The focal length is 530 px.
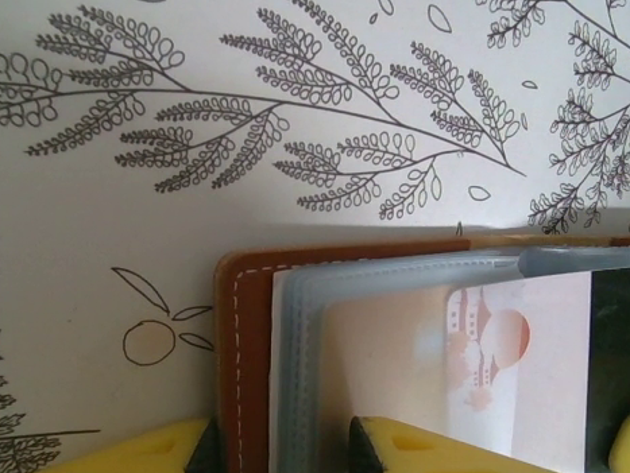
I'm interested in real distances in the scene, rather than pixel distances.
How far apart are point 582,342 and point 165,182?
9.9 centimetres

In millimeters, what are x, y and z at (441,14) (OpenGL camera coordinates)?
(25, 44, -106)

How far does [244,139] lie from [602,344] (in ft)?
0.317

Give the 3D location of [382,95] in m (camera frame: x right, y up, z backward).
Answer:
(0.013, 0.027, -0.101)

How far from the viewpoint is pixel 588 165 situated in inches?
5.34

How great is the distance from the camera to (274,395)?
0.290 ft

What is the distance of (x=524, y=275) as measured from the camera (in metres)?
0.114

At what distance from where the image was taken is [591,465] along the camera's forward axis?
0.419 ft

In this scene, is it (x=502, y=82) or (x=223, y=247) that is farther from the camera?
(x=502, y=82)

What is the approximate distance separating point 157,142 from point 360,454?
0.058 meters

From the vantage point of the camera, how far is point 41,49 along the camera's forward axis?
0.071 metres

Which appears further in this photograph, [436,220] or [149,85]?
[436,220]

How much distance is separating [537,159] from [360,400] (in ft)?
0.233

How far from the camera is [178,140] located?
82 mm

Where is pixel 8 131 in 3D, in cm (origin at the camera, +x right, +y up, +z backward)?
(-4.3, 1.5, -7.0)

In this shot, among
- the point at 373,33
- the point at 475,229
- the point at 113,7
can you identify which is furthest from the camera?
the point at 475,229

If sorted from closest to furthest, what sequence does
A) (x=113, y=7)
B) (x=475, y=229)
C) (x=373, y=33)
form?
1. (x=113, y=7)
2. (x=373, y=33)
3. (x=475, y=229)

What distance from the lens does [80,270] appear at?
77 mm

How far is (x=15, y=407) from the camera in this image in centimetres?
7.5

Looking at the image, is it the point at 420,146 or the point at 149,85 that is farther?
the point at 420,146

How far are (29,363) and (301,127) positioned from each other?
0.058 metres

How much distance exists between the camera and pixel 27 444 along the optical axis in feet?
0.249

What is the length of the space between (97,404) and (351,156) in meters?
0.062
